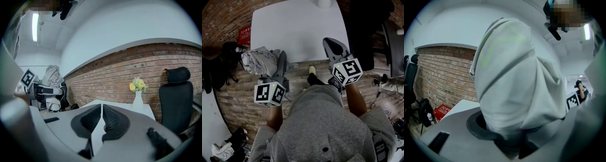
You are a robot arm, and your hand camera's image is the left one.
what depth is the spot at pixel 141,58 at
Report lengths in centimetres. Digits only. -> 42.3
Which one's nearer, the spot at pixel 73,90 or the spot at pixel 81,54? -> spot at pixel 81,54
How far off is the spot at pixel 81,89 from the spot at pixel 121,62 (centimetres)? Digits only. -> 106.5
